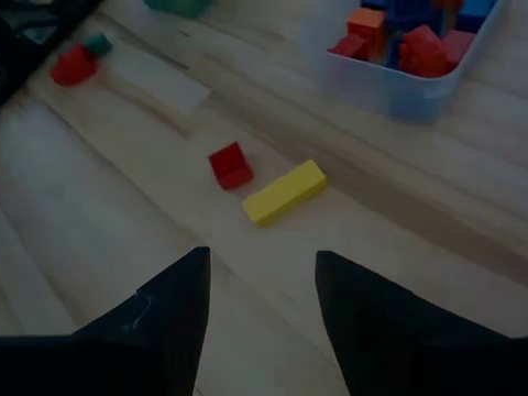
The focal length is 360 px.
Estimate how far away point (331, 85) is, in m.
0.35
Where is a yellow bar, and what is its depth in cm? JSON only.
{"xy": [301, 183], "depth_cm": 30.6}
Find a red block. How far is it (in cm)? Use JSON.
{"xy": [233, 174], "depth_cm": 32.4}
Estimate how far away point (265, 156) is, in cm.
34.6
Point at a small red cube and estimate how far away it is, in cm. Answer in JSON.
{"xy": [353, 48], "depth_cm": 31.9}
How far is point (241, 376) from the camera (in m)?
0.28
